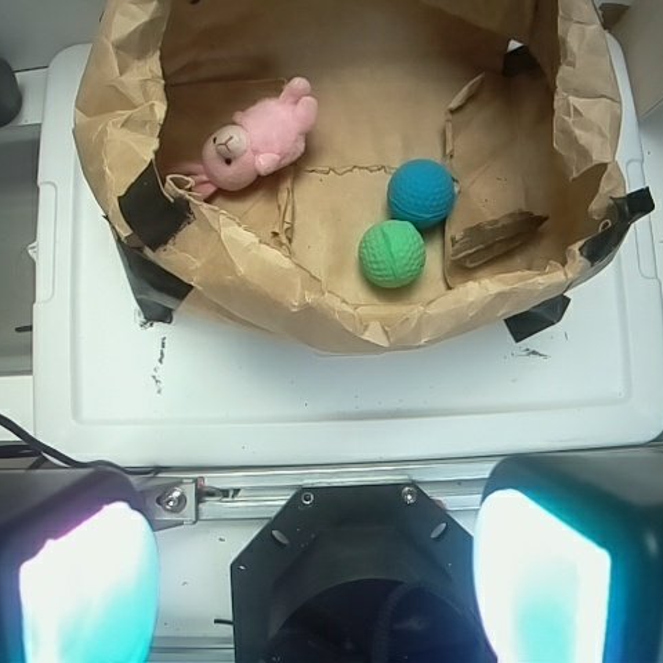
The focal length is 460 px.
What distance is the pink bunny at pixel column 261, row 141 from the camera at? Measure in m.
0.267 m.
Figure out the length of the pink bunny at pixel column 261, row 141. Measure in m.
0.088 m.
